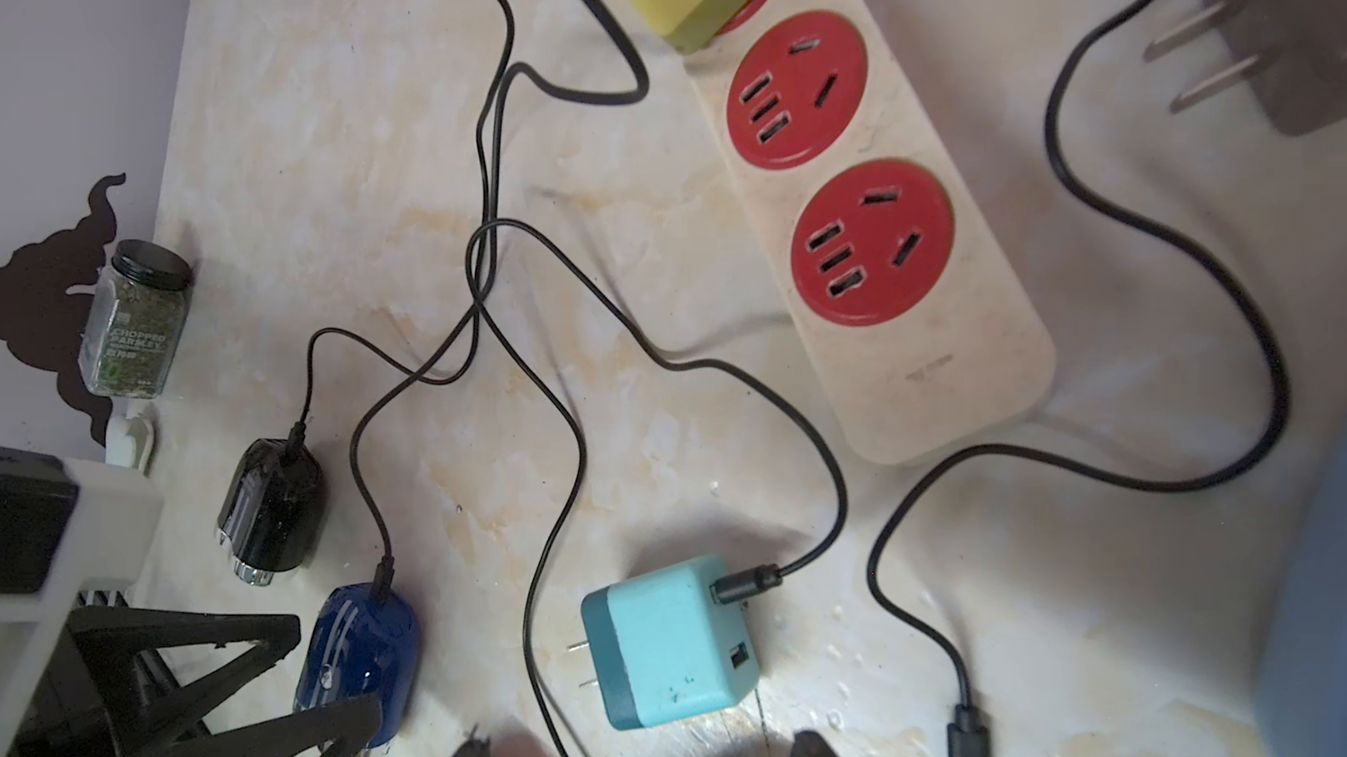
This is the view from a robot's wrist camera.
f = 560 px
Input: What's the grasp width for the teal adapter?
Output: 1.9 inches
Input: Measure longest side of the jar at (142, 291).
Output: 4.4 inches
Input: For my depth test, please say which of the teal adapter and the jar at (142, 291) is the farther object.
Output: the jar
